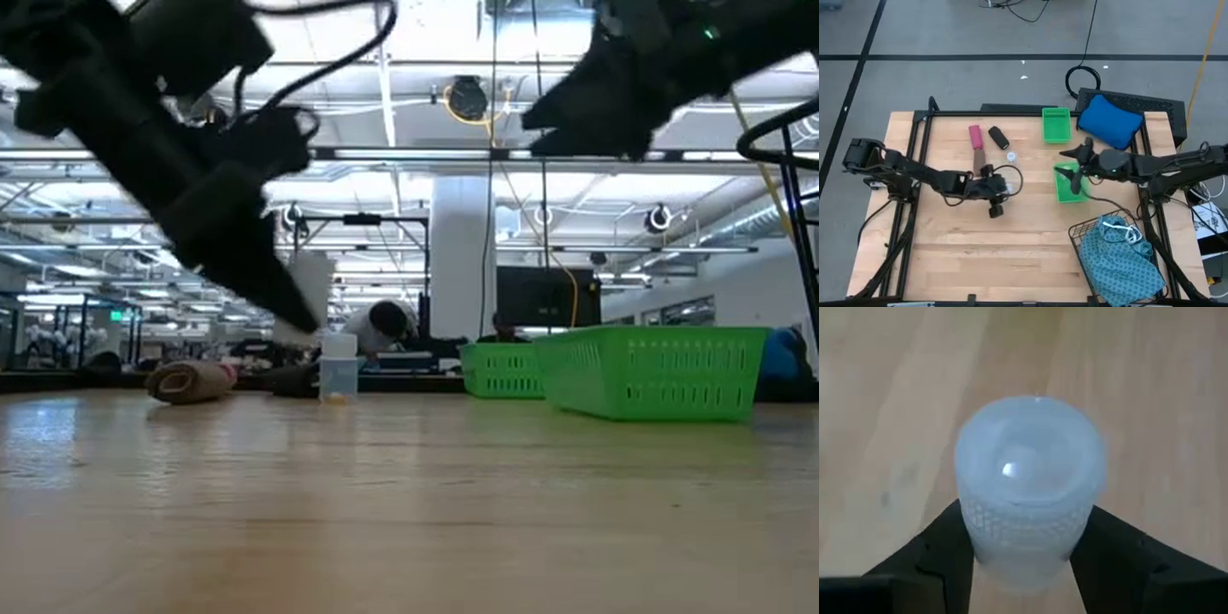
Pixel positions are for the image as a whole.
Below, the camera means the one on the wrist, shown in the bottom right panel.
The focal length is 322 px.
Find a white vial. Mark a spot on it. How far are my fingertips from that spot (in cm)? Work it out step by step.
Where the fingertips would meet: pixel (1019, 507), depth ≈ 11.0 cm
White vial: pixel (1029, 487), depth ≈ 6.3 cm
Ahead = object depth - fingertip depth = 6.3 - 11.0 = -4.7 cm
Right of the fingertips ≈ -0.2 cm
Down from the fingertips ≈ -1.2 cm
Total distance = sqrt(ahead^2 + right^2 + down^2) = sqrt((-4.7)^2 + (-0.2)^2 + (-1.2)^2) = 4.9 cm
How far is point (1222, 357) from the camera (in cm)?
19.0
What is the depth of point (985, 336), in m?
0.214
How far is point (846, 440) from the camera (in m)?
0.190
